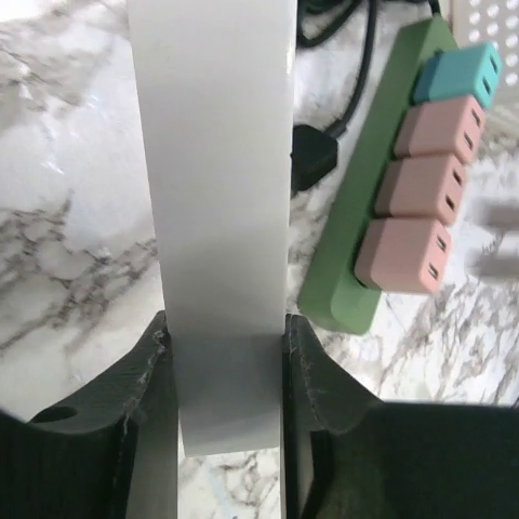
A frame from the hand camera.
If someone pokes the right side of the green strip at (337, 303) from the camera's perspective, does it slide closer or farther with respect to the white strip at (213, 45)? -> Closer
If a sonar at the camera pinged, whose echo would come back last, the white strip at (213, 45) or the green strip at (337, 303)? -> The green strip
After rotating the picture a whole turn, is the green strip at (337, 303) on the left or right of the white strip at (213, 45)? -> Right
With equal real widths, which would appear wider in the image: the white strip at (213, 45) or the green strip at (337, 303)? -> The white strip
